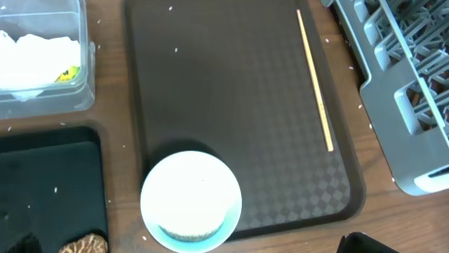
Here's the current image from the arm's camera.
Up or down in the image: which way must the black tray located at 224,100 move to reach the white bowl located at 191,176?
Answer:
down
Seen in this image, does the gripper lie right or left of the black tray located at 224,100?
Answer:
left
